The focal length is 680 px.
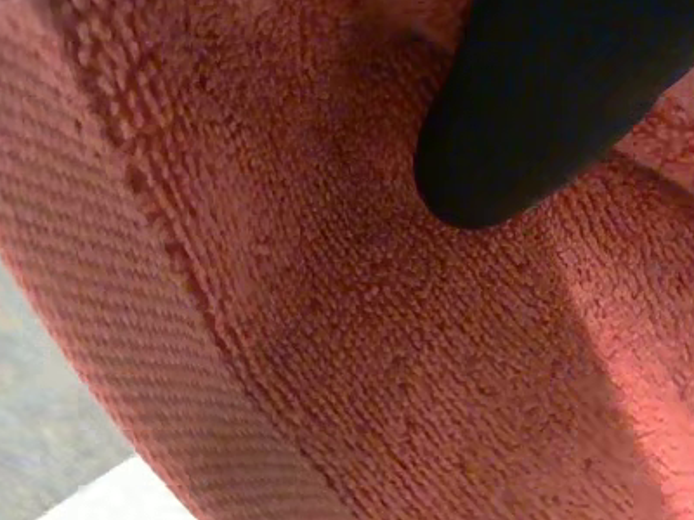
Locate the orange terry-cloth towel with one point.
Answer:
(439, 392)

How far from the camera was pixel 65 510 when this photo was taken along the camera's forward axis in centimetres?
64.4

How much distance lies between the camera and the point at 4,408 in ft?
2.086

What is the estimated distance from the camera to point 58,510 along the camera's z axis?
653mm

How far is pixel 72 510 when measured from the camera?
0.638 metres

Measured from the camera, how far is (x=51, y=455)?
0.659 meters

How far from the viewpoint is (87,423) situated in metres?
0.669
